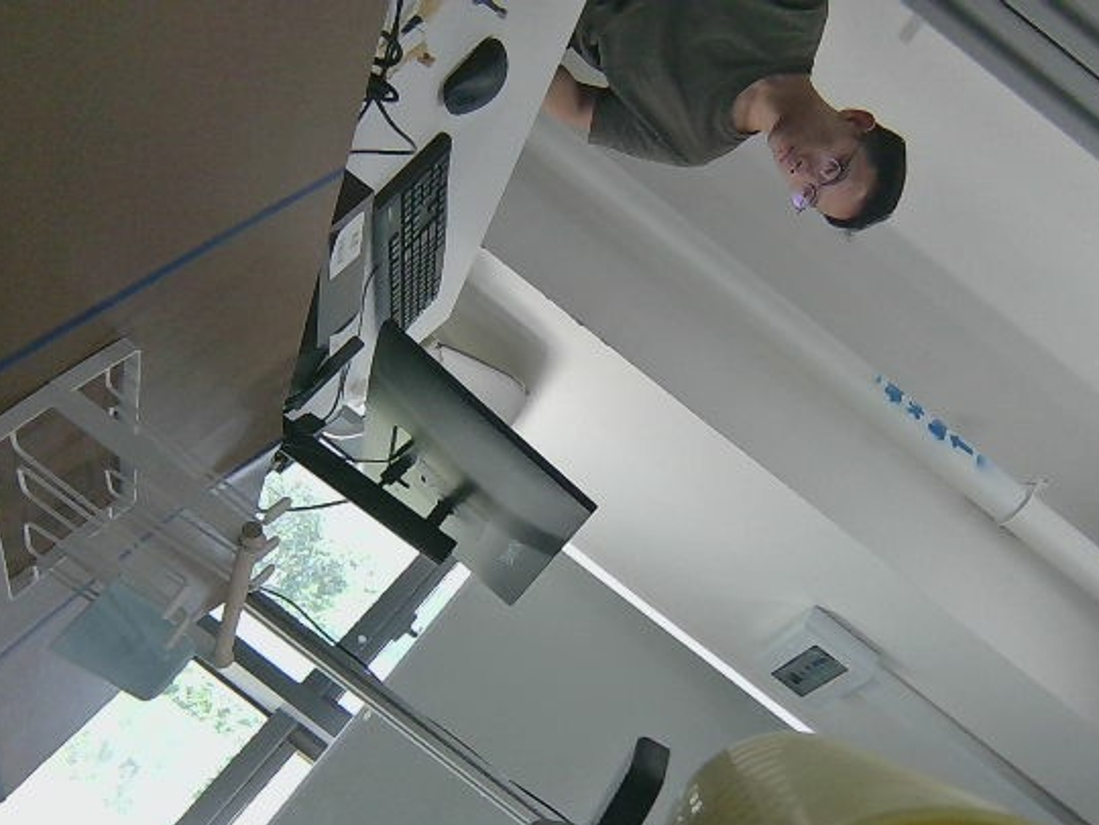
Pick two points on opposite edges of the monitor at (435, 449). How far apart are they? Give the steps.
Real size ≈ 30.8 cm
Edge pixels: (369, 389), (552, 555)
Size in the image = √((552 − 369)² + (555 − 389)²) = 247 px
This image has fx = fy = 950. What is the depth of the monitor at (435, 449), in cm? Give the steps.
Distance from the camera = focal length × real size ÷ size in the image = 950 × 30.8 ÷ 247 = 118.5 cm
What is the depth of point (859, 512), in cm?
247.9
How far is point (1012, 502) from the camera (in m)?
2.530
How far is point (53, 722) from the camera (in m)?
1.100
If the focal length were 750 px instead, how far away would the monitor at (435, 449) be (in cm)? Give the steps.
Distance from the camera = focal length × real size ÷ size in the image = 750 × 30.8 ÷ 247 = 93.5 cm
